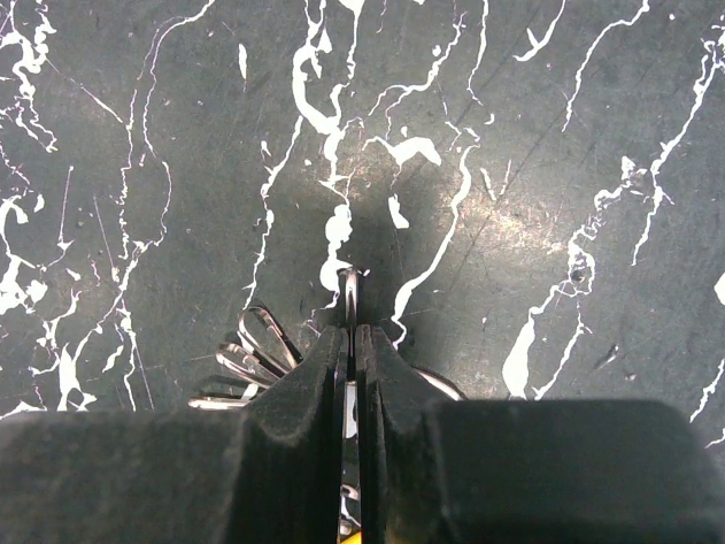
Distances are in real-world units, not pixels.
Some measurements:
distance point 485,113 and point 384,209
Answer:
About 44 millimetres, straight-line.
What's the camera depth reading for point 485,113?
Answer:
Around 142 millimetres.
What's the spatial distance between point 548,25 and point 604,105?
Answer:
About 30 millimetres.
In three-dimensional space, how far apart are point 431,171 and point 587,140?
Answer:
It's about 50 millimetres.
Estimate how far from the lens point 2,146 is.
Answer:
Point 2,146 sits about 153 millimetres away.
